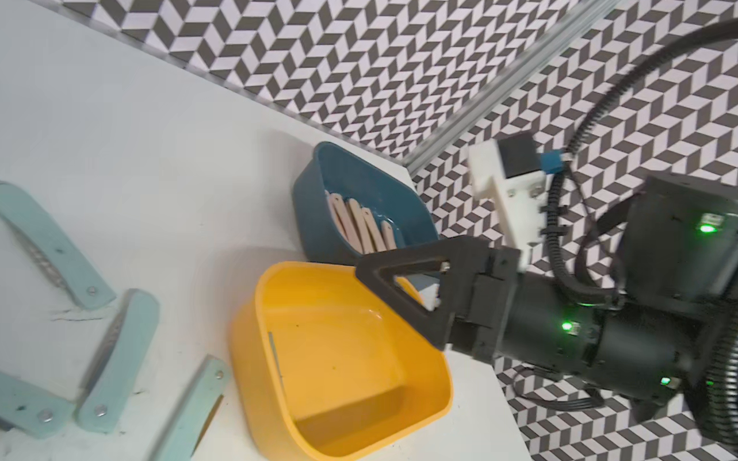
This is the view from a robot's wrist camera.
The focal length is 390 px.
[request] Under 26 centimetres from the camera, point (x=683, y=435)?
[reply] No
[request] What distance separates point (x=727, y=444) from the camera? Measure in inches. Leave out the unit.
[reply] 7.4
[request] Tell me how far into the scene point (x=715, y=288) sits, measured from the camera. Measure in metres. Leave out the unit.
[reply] 0.194
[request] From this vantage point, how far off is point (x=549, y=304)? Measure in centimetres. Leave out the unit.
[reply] 23.0
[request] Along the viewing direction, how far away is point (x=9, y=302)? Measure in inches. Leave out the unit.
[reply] 9.5
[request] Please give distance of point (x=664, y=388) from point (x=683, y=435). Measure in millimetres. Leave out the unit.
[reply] 538
